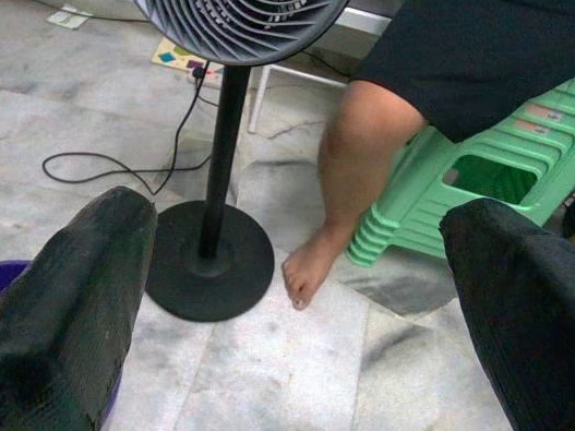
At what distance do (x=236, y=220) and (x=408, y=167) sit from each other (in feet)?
1.277

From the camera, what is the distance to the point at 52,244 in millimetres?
69

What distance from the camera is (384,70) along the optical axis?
23.08 inches

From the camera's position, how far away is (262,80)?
3.829 ft

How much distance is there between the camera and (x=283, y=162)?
1.181 metres

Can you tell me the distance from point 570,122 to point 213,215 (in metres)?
0.612

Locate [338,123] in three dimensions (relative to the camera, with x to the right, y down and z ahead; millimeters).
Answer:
(72, -129, 631)

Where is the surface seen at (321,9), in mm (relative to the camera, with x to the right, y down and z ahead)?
(30, -184, 393)

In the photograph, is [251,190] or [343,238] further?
[251,190]

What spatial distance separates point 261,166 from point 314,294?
38.1 centimetres

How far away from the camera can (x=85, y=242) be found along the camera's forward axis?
0.069m

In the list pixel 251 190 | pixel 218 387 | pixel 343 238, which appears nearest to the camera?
pixel 218 387

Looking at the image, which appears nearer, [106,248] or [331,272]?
[106,248]

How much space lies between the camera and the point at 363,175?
0.698m

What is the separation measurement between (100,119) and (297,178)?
53.1 centimetres

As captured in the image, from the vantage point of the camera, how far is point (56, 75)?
118.3 cm

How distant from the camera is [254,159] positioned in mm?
1164

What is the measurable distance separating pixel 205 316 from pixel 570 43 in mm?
720

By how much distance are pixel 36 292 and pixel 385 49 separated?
1.990 feet

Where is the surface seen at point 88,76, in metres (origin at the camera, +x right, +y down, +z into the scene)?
(-0.556, -0.388, 1.208)

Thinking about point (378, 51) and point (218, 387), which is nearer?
point (378, 51)

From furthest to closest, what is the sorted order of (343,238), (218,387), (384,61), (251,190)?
(251,190) → (343,238) → (218,387) → (384,61)

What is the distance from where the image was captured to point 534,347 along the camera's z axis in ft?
0.240
